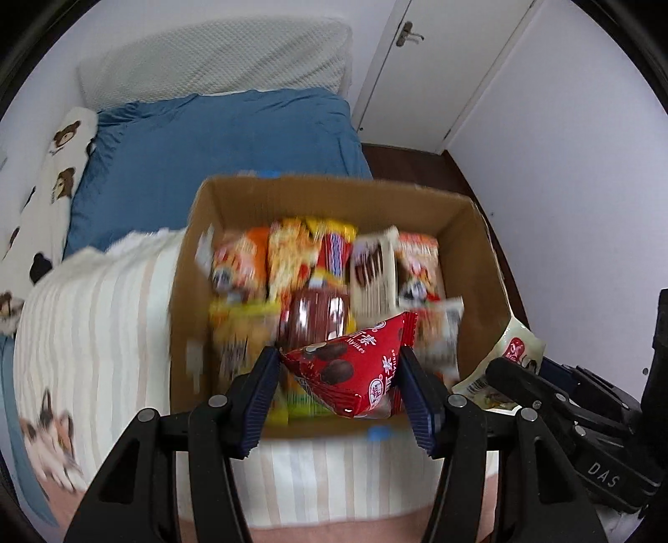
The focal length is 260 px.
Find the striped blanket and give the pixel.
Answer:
[104, 313]

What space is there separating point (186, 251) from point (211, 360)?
0.421 feet

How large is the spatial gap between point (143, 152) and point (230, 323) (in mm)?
1036

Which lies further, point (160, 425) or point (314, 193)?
point (314, 193)

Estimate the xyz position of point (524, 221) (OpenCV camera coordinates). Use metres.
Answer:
(1.242, -0.412, 1.326)

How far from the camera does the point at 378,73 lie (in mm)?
1174

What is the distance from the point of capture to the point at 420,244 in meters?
0.337

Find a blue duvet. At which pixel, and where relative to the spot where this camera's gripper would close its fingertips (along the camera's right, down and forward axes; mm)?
(217, 138), offset (-496, -639, 723)

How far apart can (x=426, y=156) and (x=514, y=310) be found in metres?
1.411

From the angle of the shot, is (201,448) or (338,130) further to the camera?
(338,130)

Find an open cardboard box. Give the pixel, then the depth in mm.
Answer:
(480, 234), 287 mm

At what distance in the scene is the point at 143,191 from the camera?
69.2 cm

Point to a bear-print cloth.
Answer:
(54, 167)

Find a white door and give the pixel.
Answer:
(438, 62)

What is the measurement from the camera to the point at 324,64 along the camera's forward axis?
1005 mm

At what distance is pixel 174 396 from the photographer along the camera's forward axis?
164 millimetres

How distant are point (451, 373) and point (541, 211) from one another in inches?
61.77

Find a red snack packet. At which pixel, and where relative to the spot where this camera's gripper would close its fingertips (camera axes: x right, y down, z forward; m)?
(346,367), offset (0.004, -0.001, -0.031)

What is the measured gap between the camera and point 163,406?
0.747 ft

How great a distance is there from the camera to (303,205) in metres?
0.296

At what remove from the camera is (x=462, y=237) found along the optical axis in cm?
32.0

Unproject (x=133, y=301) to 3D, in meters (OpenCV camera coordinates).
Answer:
(-0.258, 0.023, 0.249)

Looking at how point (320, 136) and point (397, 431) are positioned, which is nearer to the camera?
point (397, 431)
